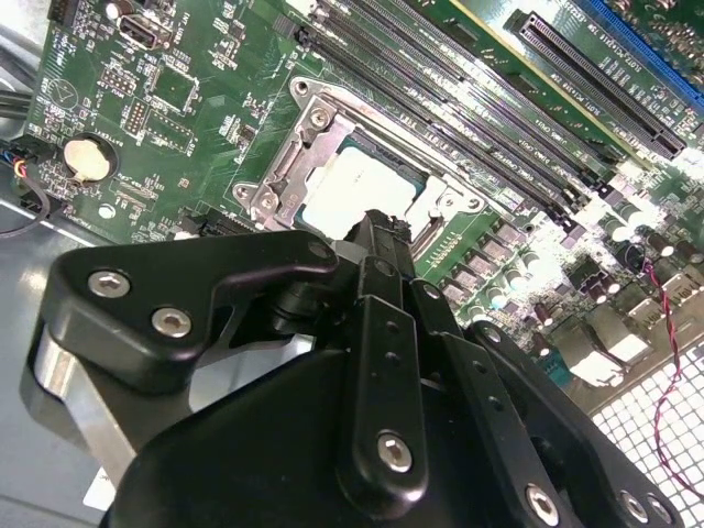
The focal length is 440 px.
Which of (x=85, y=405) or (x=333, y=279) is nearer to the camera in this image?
(x=85, y=405)

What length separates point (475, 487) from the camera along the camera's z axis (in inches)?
2.78

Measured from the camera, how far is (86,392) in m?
0.067

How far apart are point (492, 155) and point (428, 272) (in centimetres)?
6.7

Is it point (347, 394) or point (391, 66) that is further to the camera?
point (391, 66)

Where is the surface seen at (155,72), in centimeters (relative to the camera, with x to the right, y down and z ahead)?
(-8.1, -7.9, 18.0)

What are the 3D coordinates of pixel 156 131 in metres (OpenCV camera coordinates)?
(-0.086, -0.058, 0.193)

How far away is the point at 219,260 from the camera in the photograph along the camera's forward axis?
0.291 feet

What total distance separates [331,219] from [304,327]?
0.101m

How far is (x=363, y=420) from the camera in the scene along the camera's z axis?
0.065 metres

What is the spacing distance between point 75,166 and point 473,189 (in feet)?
0.598

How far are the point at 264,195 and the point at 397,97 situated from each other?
73 millimetres

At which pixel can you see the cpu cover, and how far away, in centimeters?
(289, 165), 19.3 centimeters

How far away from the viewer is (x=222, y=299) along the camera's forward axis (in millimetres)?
86

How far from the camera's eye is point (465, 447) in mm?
77

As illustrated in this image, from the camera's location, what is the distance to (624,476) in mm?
83

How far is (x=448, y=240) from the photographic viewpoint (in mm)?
218

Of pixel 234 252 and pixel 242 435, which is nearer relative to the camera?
pixel 242 435
